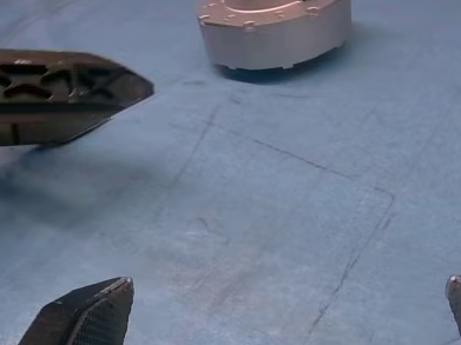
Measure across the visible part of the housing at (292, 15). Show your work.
Physical size ≈ 9.0 cm
Edge pixels: (198, 22), (350, 11)
Size in pixels = √((350 − 198)² + (22 − 11)²) = 152 px
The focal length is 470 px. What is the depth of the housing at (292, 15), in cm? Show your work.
Depth = focal length × physical size ÷ size in pixels = 470 × 9.0 ÷ 152 = 27.8 cm
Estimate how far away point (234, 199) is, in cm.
21.0
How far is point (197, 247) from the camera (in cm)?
19.1
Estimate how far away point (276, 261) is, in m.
0.179
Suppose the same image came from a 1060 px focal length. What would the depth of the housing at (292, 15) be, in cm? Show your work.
Depth = focal length × physical size ÷ size in pixels = 1060 × 9.0 ÷ 152 = 62.8 cm
